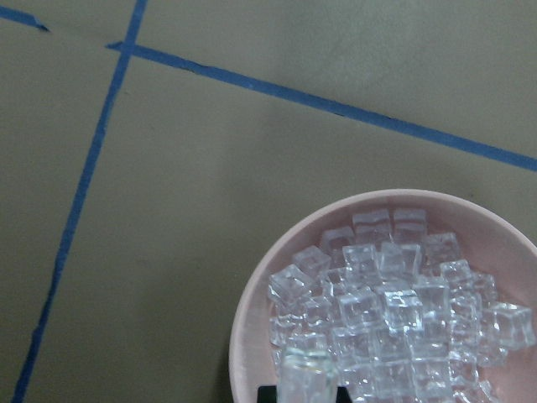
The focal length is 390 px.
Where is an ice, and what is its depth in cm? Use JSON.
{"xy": [513, 318], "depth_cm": 25.2}
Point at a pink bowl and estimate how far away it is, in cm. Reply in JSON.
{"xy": [495, 247], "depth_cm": 24.4}
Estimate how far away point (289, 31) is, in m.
0.33
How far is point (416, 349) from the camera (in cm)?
26.0
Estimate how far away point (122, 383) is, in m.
0.33
